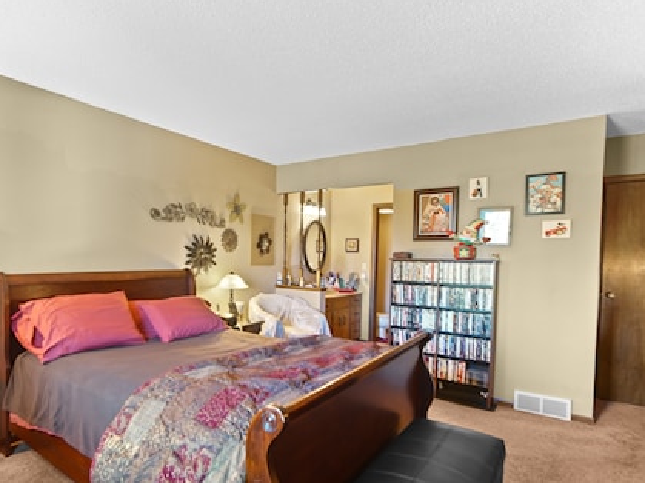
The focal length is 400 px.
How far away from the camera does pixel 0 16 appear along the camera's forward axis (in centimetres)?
194

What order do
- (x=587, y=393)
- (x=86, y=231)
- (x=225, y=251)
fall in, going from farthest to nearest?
(x=225, y=251) > (x=587, y=393) > (x=86, y=231)

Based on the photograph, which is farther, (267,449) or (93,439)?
(93,439)

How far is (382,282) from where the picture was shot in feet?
21.3

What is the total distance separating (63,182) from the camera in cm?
287

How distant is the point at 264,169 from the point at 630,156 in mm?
3649

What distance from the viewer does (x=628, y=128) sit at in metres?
4.08

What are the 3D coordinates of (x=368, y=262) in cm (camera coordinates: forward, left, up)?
(631, -64, -34)

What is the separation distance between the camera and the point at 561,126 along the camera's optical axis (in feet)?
12.6

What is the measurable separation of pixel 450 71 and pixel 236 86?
4.67 ft

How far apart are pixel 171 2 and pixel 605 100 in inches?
123

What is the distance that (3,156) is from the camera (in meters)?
2.53

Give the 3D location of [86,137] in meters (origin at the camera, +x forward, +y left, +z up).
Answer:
(3.03, 1.89, 0.83)

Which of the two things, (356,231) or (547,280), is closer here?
(547,280)

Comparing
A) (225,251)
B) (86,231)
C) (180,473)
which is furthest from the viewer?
(225,251)

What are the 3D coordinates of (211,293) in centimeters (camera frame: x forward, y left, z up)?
(421, 123, -56)

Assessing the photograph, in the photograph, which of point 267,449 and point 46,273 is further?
point 46,273

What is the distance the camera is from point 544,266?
386cm

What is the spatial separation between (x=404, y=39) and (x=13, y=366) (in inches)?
127

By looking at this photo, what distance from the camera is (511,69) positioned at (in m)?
2.85

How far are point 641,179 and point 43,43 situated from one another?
4948 mm

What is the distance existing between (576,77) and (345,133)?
1.79 metres

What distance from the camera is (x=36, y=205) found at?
2.70 meters
